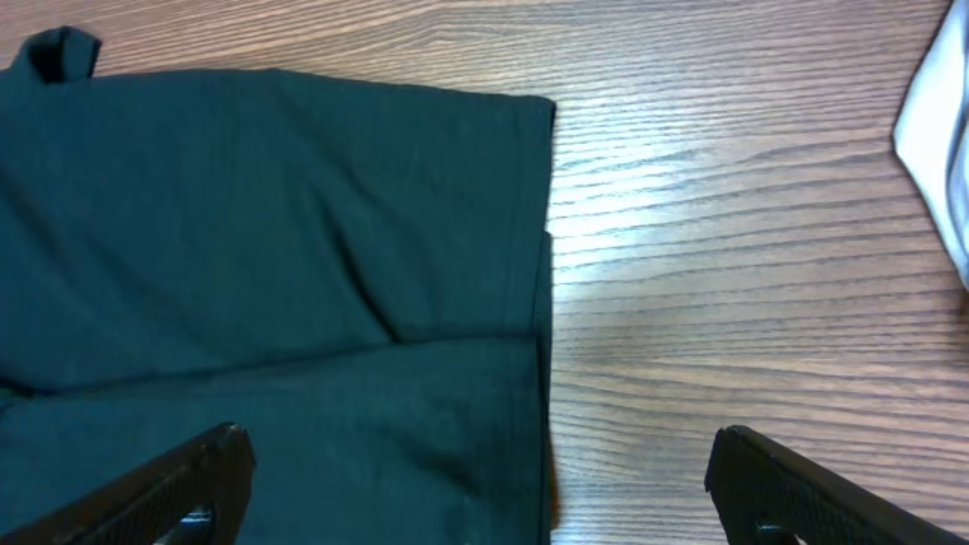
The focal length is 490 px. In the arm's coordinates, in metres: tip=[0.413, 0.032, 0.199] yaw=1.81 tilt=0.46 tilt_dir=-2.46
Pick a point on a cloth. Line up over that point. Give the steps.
Cloth: pixel (930, 129)
Where the gripper would land: (554, 323)
Error right in the image: about 0.186 m
Error up in the image: about 0.103 m
Image right, in the arm's axes = (cos(yaw), sin(yaw)) = (cos(1.81), sin(1.81)) = (-0.237, 0.972)
Image up, in the arm's axes = (-sin(yaw), cos(yaw)) = (-0.972, -0.237)
Move = error right * image right + error up * image up = 0.186 * (-0.237, 0.972) + 0.103 * (-0.972, -0.237) = (-0.144, 0.156) m
Goal = tip + move = (0.413, 0.032) + (-0.144, 0.156) = (0.269, 0.188) m
Length of the move = sqrt((-0.144)^2 + 0.156^2) = 0.212 m
Already lined up (within 0.02 m)? 0.212 >= 0.02, so no
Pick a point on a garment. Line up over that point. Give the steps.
Garment: pixel (277, 244)
Where the gripper would land: (554, 323)
Error right in the image: about -0.188 m
Error up in the image: about 0.049 m
Image right, in the arm's axes = (cos(yaw), sin(yaw)) = (cos(1.81), sin(1.81)) = (-0.237, 0.972)
Image up, in the arm's axes = (-sin(yaw), cos(yaw)) = (-0.972, -0.237)
Move = error right * image right + error up * image up = -0.188 * (-0.237, 0.972) + 0.049 * (-0.972, -0.237) = (-0.003, -0.194) m
Goal = tip + move = (0.413, 0.032) + (-0.003, -0.194) = (0.410, -0.162) m
Length of the move = sqrt((-0.003)^2 + (-0.194)^2) = 0.194 m
Already lined up (within 0.02 m)? 0.194 >= 0.02, so no
